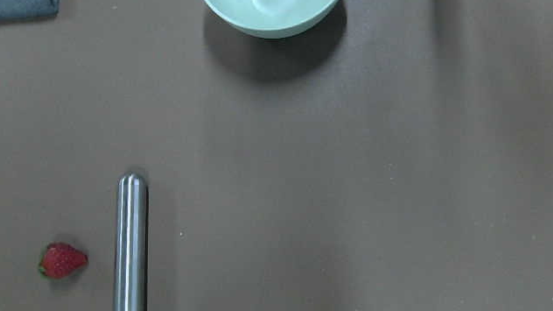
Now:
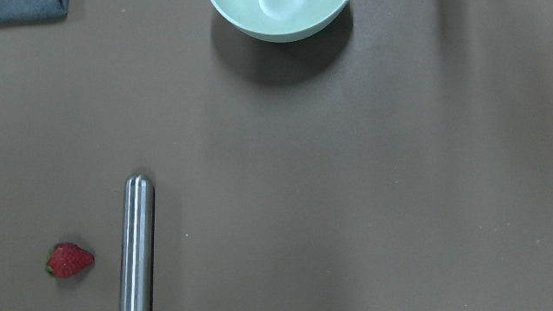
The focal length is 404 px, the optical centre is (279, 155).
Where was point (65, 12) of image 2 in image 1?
[55, 10]
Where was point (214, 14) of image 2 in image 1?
[206, 10]
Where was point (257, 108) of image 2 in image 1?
[251, 105]
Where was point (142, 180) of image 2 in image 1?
[135, 179]
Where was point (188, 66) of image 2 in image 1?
[181, 63]
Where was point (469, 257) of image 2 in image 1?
[465, 254]
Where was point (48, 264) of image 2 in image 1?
[41, 264]
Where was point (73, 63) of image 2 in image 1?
[65, 61]
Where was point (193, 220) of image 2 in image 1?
[187, 219]
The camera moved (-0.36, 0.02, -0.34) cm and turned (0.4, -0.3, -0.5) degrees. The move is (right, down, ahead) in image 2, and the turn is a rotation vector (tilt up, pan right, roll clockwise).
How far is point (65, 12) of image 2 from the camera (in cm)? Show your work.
Match in image 1: (55, 10)
Lens distortion: small
With the camera's turn undone = (55, 10) rotated by (-0.4, 0.3, 0.5) degrees = (60, 12)
Disparity in x = 60 − 65 = -5 px, too small to triangulate
Estimated depth ≈ 41.1 cm
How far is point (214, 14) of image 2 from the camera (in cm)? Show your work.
Match in image 1: (206, 10)
Lens distortion: small
With the camera's turn undone = (206, 10) rotated by (-0.4, 0.3, 0.5) degrees = (210, 13)
Disparity in x = 210 − 214 = -4 px, too small to triangulate
Estimated depth ≈ 39.6 cm
